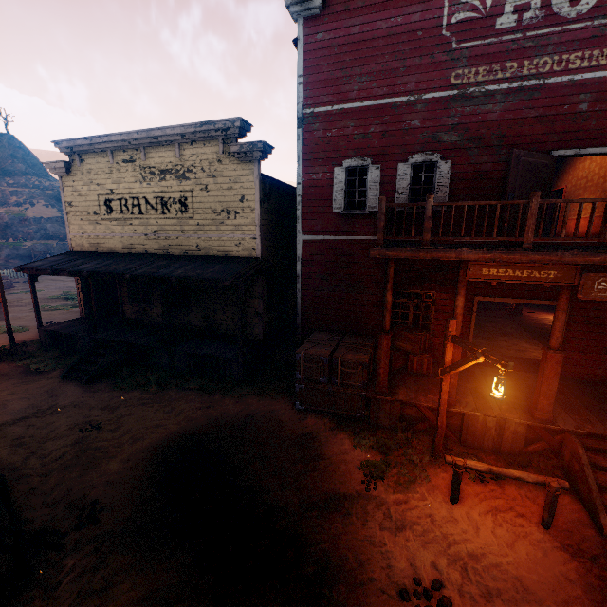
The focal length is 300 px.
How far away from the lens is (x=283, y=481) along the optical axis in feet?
21.2

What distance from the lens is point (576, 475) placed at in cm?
622

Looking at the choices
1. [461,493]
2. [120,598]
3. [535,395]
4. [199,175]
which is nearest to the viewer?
[120,598]

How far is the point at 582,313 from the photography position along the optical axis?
28.2 feet

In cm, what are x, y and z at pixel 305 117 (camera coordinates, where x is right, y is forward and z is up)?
(8, 992, 609)

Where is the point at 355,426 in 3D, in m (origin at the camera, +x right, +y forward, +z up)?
(1.41, 8.30, -3.36)

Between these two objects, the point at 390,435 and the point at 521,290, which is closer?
the point at 390,435

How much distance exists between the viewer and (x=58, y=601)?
432 centimetres

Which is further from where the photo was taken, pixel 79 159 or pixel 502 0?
pixel 79 159

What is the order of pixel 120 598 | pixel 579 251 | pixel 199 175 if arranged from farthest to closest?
pixel 199 175
pixel 579 251
pixel 120 598

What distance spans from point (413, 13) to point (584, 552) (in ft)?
41.9

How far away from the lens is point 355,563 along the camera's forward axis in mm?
4844

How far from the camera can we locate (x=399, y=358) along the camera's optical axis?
9.49 metres

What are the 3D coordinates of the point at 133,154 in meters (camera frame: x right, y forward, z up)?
(-6.88, 12.26, 6.03)

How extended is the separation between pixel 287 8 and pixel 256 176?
4.94 meters

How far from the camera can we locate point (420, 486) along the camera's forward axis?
6.36 meters

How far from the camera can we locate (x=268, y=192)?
37.4 feet

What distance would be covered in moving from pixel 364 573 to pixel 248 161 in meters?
11.4

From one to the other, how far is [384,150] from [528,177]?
394cm

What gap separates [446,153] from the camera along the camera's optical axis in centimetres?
887

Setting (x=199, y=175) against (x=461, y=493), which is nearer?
(x=461, y=493)

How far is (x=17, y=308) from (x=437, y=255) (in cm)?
2662

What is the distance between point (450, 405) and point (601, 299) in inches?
148
